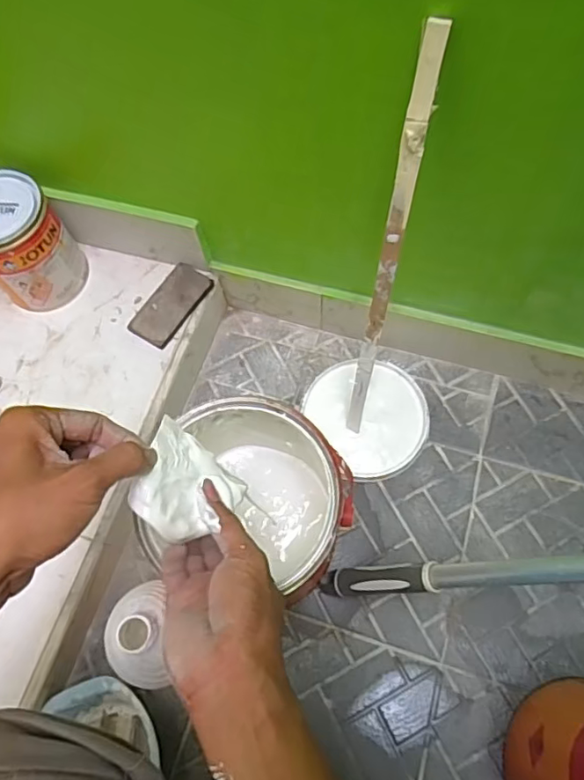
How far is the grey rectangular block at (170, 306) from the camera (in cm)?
70.5
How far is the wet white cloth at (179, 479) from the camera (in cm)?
37.8
